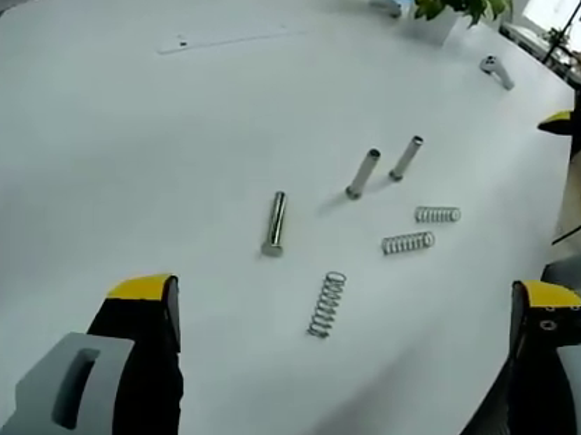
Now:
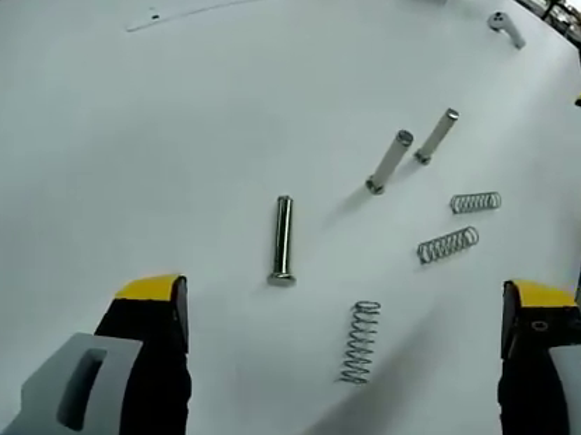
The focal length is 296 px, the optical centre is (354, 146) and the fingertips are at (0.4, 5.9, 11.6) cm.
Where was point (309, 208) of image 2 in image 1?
[299, 203]
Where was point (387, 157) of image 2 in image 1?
[361, 169]
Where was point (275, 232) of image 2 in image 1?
[270, 216]
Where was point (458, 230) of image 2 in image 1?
[417, 233]
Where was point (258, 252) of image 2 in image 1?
[257, 230]
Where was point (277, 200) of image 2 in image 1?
[275, 194]
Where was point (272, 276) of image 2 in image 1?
[266, 245]
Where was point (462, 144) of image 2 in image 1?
[433, 168]
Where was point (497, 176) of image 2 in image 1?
[461, 196]
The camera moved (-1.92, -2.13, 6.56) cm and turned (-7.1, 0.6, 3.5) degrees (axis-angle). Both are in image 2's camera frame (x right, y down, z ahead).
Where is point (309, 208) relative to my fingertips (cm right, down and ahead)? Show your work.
Match in image 1: (299, 203)
Lens distortion: small
Without the rotation = (299, 203) rotated by (7.1, -0.6, -3.5) degrees = (299, 169)
Disparity in y = 169 - 208 = -39 px
Pixels from centre = 169 - 146 = 23 px
Depth = (focal length · move down - pixels from centre · move ahead) / disparity = (296 · (-2.13) - 23 · 6.56) / (-39) = (-630.48 - 150.88) / (-39) = -781.36 / (-39) = 20.0 cm
Right of the camera = (x - centre x) · depth / focal length = (309 - 354) · 20.0 / 296 = -3.0 cm
Down from the camera = (y - centre y) · depth / focal length = (208 - 146) · 20.0 / 296 = 4.2 cm
From the fingertips = (right, down, depth) - fingertips = (-3.0, 4.2, 20.0) - (0.4, 5.9, 11.6) = (-3.4, -1.7, 8.4) cm
If I closed now, would that point be between the fingertips? no
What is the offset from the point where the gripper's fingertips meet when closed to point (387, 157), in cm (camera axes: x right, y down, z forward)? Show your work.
Match in image 1: (361, 169)
Lens distortion: small
Without the rotation = (361, 169) rotated by (7.1, -0.6, -3.5) degrees = (358, 132)
Disparity in x = 358 - 387 = -29 px
Pixels from centre = 358 - 354 = 4 px
Depth = (focal length · move right - pixels from centre · move ahead) / disparity = (296 · (-1.92) - 4 · 6.56) / (-29) = (-568.32 - 26.24) / (-29) = -594.56 / (-29) = 20.5 cm
Right of the camera = (x - centre x) · depth / focal length = (387 - 354) · 20.5 / 296 = 2.3 cm
Down from the camera = (y - centre y) · depth / focal length = (157 - 146) · 20.5 / 296 = 0.8 cm
From the fingertips = (right, down, depth) - fingertips = (2.3, 0.8, 20.5) - (0.4, 5.9, 11.6) = (1.9, -5.1, 8.9) cm
If I closed now, would that point be between the fingertips? no
